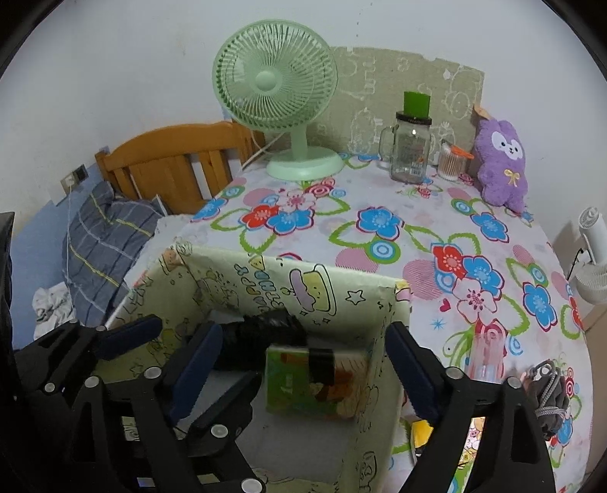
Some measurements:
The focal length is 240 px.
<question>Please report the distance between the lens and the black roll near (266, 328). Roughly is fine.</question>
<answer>0.18 m</answer>
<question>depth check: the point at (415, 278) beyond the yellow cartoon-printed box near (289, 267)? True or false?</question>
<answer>true</answer>
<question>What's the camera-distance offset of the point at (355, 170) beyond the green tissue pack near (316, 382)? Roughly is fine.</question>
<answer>0.34 m</answer>
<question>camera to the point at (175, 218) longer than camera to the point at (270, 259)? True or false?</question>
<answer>true</answer>
